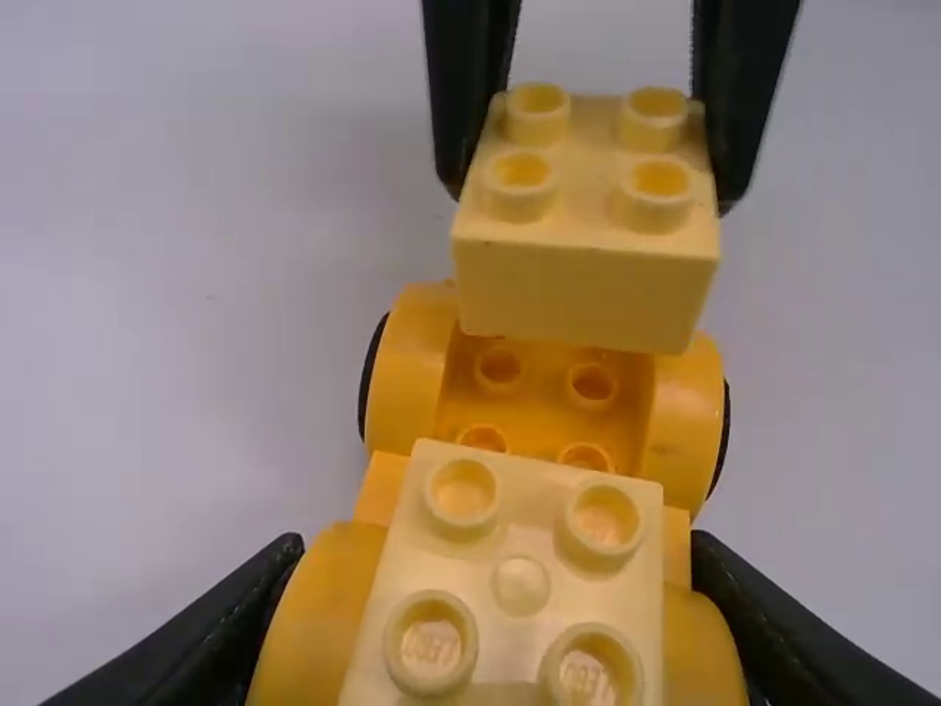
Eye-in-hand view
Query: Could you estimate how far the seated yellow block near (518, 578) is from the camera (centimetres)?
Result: 6.3 centimetres
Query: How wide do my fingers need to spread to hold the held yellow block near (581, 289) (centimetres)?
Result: 3.2 centimetres
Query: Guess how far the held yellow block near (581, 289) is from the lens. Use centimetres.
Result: 7.3 centimetres
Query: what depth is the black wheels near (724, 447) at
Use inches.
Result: 3.8 inches
